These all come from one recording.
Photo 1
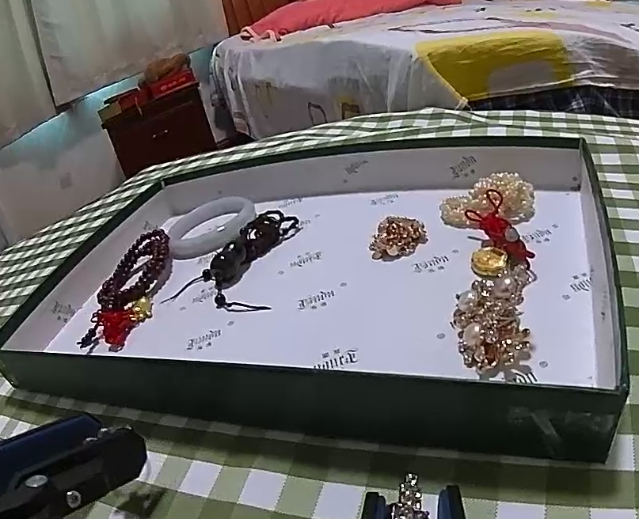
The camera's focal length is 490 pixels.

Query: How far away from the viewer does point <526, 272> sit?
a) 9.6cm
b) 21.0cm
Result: b
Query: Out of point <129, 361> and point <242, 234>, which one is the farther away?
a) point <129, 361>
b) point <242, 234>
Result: b
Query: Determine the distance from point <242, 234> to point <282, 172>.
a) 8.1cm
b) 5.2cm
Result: a
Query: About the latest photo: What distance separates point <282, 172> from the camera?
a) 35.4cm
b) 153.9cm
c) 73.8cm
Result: a
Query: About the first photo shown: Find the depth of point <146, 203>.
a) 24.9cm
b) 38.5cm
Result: b
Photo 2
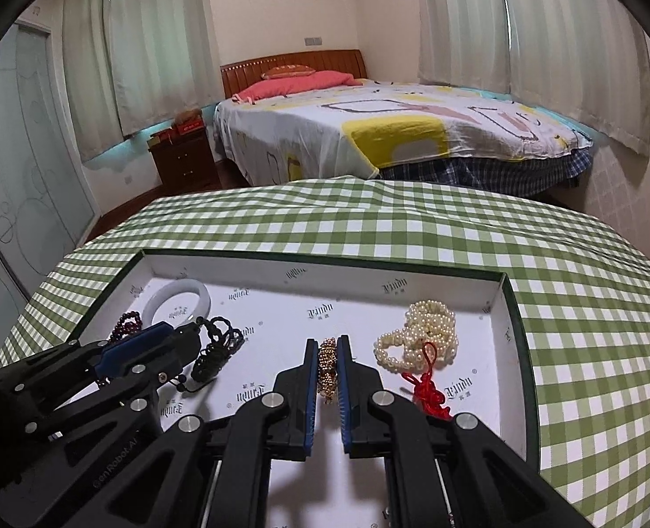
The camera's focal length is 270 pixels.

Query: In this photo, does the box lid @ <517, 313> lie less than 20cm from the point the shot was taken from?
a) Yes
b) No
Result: a
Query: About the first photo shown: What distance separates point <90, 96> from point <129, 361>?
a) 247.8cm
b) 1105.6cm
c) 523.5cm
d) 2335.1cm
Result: a
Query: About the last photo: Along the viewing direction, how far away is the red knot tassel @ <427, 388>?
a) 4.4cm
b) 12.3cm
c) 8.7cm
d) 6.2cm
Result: b
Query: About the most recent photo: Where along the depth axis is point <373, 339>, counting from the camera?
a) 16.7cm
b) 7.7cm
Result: a
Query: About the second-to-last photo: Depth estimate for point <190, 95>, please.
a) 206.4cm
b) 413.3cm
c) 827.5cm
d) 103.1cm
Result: a
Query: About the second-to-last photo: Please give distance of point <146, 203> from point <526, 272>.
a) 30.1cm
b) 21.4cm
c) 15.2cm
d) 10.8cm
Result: a
